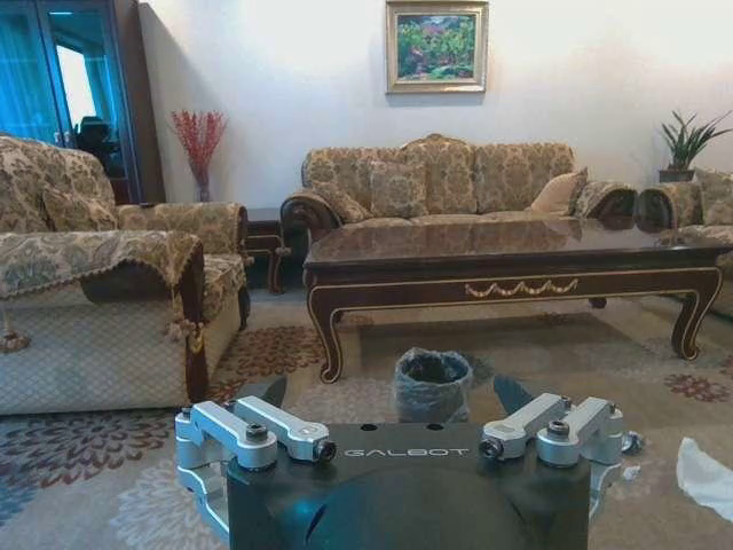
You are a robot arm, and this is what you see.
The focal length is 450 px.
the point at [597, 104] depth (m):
3.63
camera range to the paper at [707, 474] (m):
1.21
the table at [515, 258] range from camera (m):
1.72
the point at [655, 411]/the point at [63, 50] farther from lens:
point at [63, 50]
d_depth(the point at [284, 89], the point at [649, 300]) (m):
0.84
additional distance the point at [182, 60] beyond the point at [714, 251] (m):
1.59
